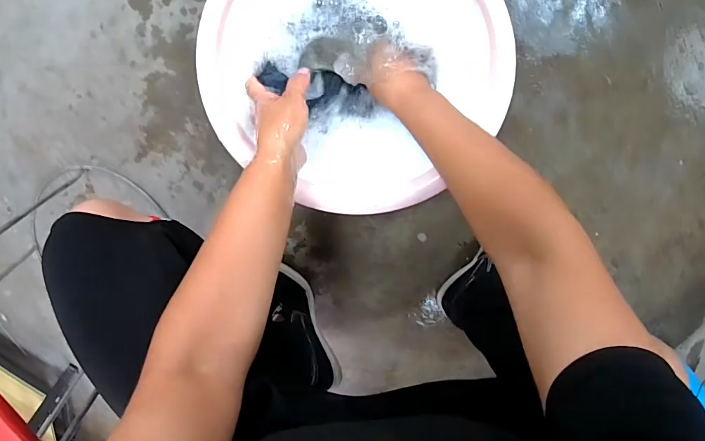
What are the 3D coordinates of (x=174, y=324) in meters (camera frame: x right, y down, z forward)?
(-0.144, 0.087, 0.326)

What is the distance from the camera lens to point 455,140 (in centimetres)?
40.4

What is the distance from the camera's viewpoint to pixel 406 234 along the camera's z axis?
665 mm

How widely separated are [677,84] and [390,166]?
524mm

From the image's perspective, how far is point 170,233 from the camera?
1.335 feet

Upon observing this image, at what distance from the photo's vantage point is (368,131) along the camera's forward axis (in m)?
0.510

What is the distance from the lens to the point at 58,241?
360 mm

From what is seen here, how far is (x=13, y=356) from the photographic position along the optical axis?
863mm

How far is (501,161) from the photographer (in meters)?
0.367

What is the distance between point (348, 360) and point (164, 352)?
0.517 metres

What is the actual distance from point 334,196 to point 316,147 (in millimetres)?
63

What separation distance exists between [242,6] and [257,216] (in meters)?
0.244

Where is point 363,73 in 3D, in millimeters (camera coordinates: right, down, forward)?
(15, -170, 481)

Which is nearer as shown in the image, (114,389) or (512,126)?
(114,389)

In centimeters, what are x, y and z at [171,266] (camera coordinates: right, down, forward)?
(-17.6, 4.7, 39.6)

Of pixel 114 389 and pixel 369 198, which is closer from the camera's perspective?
pixel 114 389

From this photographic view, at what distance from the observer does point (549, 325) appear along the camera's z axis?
280 millimetres

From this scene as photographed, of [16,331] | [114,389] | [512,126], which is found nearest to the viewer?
[114,389]

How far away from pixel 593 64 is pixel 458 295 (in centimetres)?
41.1

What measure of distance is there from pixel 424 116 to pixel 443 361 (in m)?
0.513

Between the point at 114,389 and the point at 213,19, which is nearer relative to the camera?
the point at 114,389

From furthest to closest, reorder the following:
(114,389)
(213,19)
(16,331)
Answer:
(16,331) > (213,19) > (114,389)

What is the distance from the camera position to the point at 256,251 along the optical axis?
0.368 m
